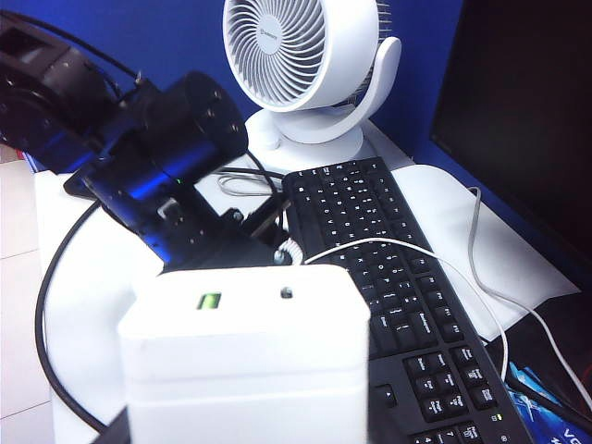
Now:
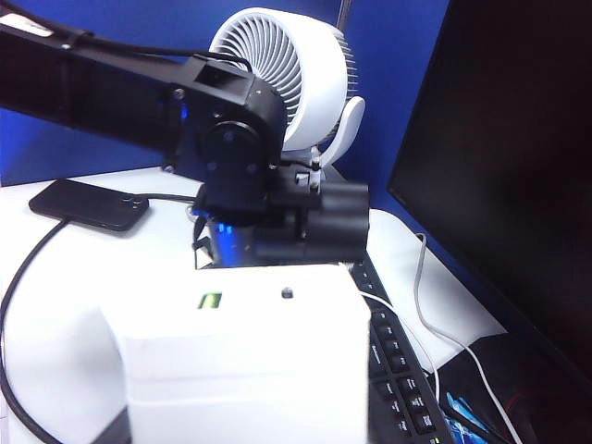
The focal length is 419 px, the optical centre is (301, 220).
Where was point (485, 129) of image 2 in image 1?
[545, 47]
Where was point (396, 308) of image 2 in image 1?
[447, 271]
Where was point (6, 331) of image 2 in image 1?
[47, 313]
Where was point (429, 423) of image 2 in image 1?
[489, 397]
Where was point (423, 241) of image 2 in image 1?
[477, 196]
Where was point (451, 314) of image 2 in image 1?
[513, 274]
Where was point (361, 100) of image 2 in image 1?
[396, 40]
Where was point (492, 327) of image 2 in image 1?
[562, 287]
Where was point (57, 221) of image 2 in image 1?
[92, 201]
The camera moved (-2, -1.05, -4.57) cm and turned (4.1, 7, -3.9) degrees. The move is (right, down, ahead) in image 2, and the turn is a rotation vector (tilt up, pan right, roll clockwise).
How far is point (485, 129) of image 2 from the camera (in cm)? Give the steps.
In image 1: (545, 47)
Lens distortion: small
Without the rotation = (545, 47) rotated by (-4.1, -7, 3.9) degrees = (485, 104)
Shift in y = 104 - 129 = -25 px
Pixels from centre = 104 - 220 = -116 px
Depth = (focal length * move down - pixels from centre * move ahead) / shift = (419 * (-1.05) - (-116) * (-4.57)) / (-25) = (-439.95 - 530.12) / (-25) = -970.07 / (-25) = 38.8 cm
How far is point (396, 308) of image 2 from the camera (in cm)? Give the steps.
In image 1: (447, 271)
Lens distortion: small
Without the rotation = (447, 271) rotated by (-4.1, -7, 3.9) degrees = (388, 307)
Shift in x = 388 - 396 = -8 px, too small to triangulate
Depth ~ 57.2 cm
